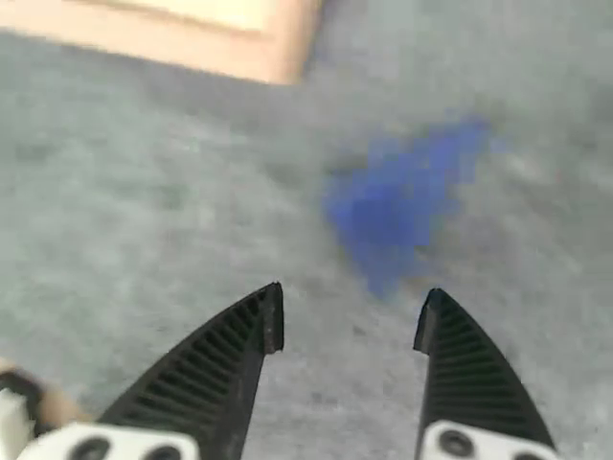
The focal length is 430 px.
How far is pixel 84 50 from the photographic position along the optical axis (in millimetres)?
122

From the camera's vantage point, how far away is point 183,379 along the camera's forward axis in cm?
8.9

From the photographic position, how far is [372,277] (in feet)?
0.494

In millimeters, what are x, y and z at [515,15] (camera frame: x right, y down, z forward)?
(52, -56, 113)

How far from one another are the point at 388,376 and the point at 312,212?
0.246 feet

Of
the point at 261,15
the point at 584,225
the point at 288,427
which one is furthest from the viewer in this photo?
the point at 288,427

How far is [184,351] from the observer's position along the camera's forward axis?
0.316 feet

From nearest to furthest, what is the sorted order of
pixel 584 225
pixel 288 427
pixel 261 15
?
pixel 261 15 → pixel 584 225 → pixel 288 427

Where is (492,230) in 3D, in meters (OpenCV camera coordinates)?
(0.058, 0.000, 0.141)

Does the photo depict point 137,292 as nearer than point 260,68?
No

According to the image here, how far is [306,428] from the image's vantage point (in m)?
0.183

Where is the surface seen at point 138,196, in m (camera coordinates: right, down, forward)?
(-0.058, -0.011, 0.141)

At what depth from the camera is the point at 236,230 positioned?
0.145m

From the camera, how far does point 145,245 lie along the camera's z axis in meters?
0.149

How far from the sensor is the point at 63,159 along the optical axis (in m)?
0.137

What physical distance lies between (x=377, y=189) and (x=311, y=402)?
3.74 inches

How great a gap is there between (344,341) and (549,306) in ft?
0.241

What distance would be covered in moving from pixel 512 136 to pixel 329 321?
0.087 metres

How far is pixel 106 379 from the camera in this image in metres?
0.175

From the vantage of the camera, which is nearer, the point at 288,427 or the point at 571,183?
the point at 571,183

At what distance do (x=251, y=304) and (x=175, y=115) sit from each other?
6.0cm

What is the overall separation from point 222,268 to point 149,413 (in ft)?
0.250

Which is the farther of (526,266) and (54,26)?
(526,266)
